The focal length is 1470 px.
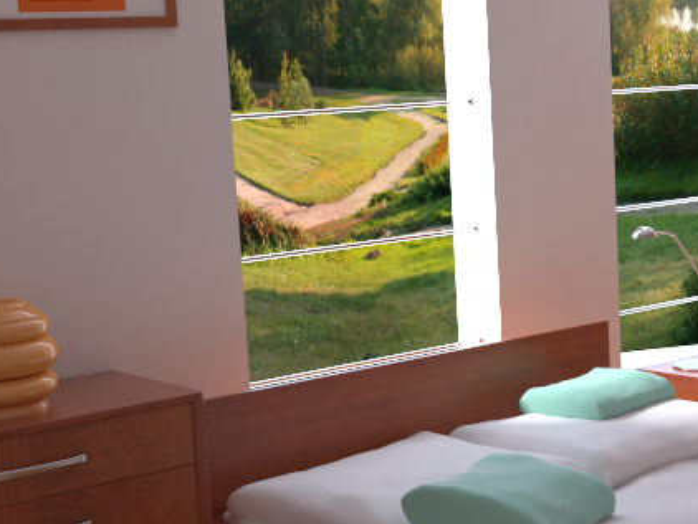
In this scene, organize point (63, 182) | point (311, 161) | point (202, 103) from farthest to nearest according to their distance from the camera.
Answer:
point (311, 161) → point (202, 103) → point (63, 182)

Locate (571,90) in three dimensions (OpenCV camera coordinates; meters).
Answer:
(0.67, -0.52, 4.46)

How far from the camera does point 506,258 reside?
170 inches

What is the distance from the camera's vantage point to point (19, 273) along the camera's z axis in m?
3.39

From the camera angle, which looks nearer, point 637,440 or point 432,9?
point 637,440

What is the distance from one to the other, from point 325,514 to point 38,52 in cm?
125

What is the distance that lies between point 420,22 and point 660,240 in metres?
1.58

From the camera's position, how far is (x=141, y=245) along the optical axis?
11.7 ft

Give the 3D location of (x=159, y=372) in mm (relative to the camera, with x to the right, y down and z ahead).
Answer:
(-471, 276, 3629)

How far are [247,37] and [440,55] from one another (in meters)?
0.93

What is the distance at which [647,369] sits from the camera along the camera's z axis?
417 cm

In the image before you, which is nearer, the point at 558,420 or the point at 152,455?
the point at 152,455

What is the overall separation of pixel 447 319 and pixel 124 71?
339 cm

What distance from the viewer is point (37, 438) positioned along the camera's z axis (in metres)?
2.99

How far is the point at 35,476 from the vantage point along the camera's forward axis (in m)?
2.99

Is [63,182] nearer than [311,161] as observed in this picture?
Yes

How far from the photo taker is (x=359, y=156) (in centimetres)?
645

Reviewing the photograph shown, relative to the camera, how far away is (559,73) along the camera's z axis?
14.5 feet

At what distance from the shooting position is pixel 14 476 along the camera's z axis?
294cm

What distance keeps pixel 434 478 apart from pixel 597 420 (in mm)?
601

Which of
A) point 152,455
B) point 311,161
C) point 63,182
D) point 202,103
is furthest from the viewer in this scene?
point 311,161

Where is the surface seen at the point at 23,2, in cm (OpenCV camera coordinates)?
(-74, -59, 336)

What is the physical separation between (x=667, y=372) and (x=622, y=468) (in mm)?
753
